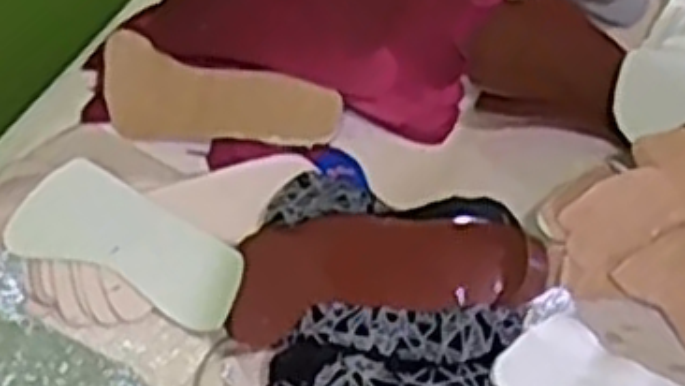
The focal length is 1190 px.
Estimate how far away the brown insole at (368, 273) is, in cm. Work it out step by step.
Edge pixels: (226, 319), (548, 263)
Real size ≈ 20.7 cm
Apparent size = √((548 − 226)² + (319 − 263)²) = 327 px
Depth = focal length × real size / apparent size = 1190 × 20.7 / 327 = 75.3 cm
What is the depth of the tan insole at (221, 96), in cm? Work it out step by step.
Edge pixels: (101, 70), (333, 137)
Real size ≈ 16.6 cm
Apparent size = √((333 − 101)² + (137 − 70)²) = 241 px
Depth = focal length × real size / apparent size = 1190 × 16.6 / 241 = 82.0 cm
